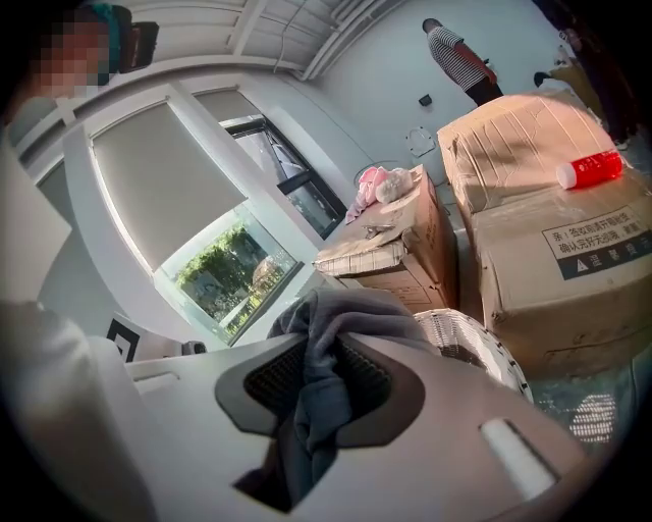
(1) Please give distance of the spot at pixel x=274, y=171 from the spot at pixel x=412, y=129. (in meters)
Solution: 1.99 m
(2) cloth visible? (yes/no)
Solution: yes
(3) Which of the spot at pixel x=248, y=289 or the spot at pixel x=316, y=135 is the shorter distance from the camera?
Solution: the spot at pixel x=248, y=289
